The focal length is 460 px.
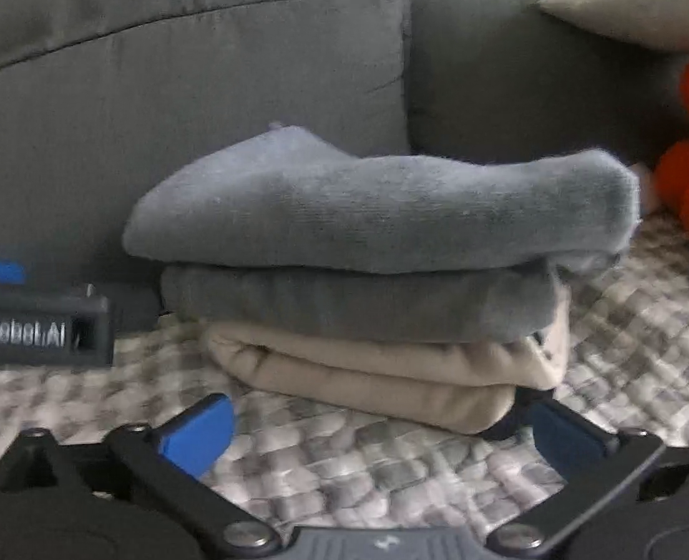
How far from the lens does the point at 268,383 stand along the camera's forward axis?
260 millimetres

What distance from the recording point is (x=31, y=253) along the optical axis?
0.337 metres

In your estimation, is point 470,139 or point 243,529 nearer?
point 243,529

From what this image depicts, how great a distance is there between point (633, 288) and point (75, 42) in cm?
52.6

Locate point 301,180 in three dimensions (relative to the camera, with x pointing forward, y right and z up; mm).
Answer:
(192, -18, 42)

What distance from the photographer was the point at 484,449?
206mm

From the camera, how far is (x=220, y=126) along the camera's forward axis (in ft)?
1.179

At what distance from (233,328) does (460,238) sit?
0.144 m

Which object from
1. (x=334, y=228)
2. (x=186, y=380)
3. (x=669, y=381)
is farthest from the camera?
(x=186, y=380)

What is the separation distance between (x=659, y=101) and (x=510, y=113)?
0.203m

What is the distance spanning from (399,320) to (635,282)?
0.685 ft

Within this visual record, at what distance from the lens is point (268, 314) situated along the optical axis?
21.5 cm

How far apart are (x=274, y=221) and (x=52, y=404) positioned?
21.7cm

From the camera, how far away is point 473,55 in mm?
451

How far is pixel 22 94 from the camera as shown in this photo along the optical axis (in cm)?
33.3

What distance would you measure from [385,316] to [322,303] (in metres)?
0.028

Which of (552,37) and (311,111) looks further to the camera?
(552,37)

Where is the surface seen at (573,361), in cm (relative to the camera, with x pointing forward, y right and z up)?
(25.5, 13.9, -5.0)

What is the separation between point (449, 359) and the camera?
0.202m

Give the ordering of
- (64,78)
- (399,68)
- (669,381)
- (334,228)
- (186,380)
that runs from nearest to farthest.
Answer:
(334,228), (669,381), (186,380), (64,78), (399,68)

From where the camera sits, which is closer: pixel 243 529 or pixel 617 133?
pixel 243 529

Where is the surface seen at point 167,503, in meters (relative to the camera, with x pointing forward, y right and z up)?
(0.065, -0.029, -0.036)

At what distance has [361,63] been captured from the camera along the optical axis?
40.7 centimetres
